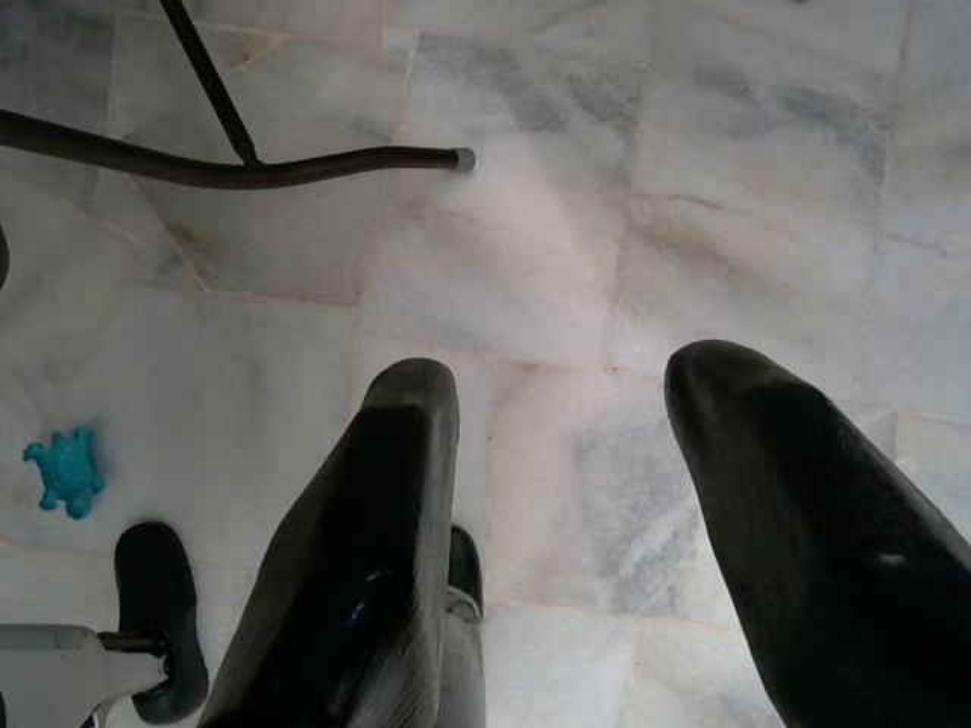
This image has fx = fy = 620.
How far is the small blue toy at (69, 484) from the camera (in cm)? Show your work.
Actual size ≈ 9.4 cm
Opposite edges: (56, 431), (79, 519)
Apparent size = √((79 - 56)² + (519 - 431)²) = 91 px
Distance = focal length × actual size / apparent size = 620 × 9.4 / 91 = 64.0 cm
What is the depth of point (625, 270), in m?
0.684
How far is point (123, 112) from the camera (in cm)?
69.8
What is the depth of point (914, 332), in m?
0.690
